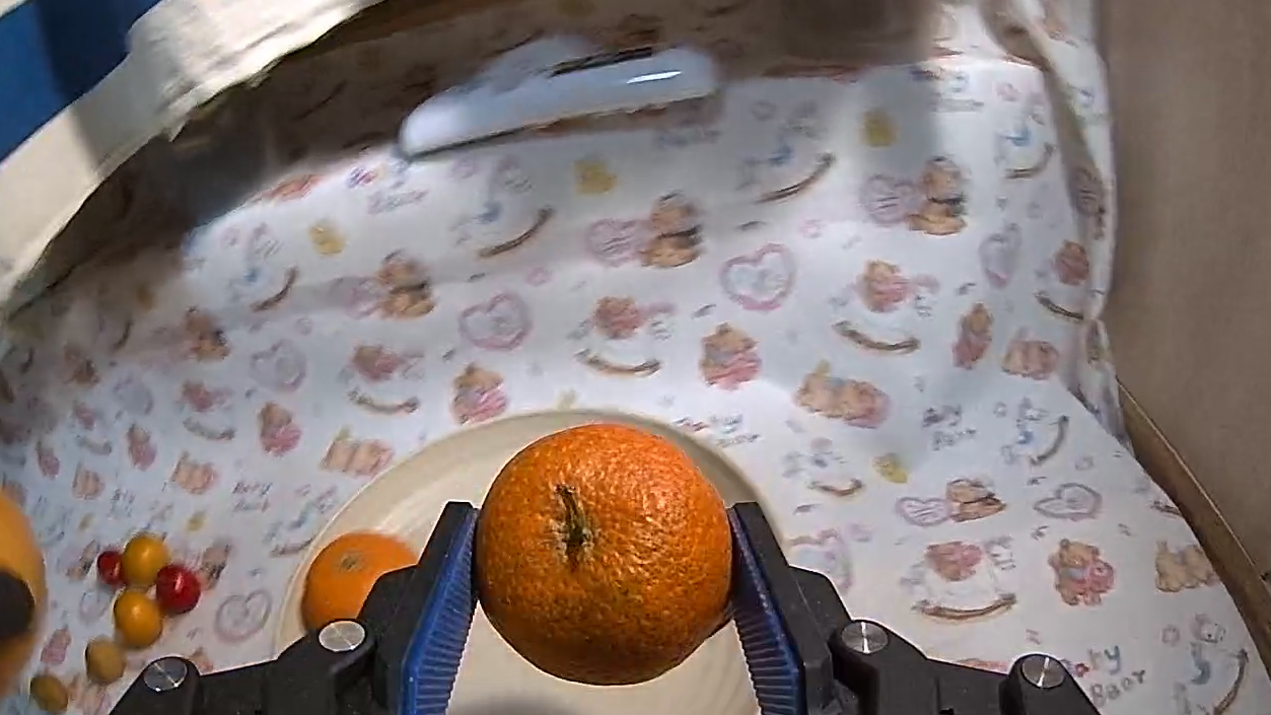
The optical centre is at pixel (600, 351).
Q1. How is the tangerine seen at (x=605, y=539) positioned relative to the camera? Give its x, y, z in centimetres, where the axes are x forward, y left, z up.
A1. (9.6, 0.0, -2.9)

